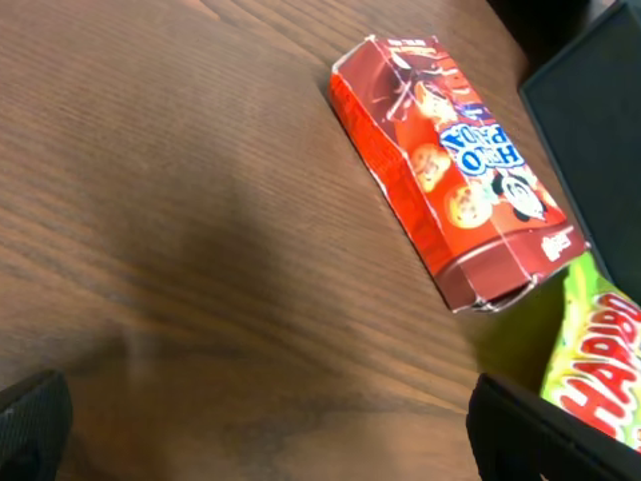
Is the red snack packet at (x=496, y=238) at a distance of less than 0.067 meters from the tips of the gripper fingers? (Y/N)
N
